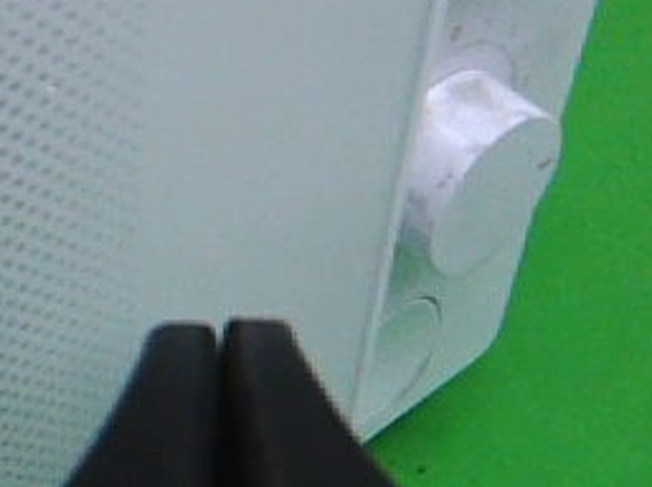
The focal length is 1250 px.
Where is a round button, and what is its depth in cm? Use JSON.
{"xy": [485, 155], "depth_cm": 23.2}
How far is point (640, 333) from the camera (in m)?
0.373
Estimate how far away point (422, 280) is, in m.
0.270
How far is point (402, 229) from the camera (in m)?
0.242
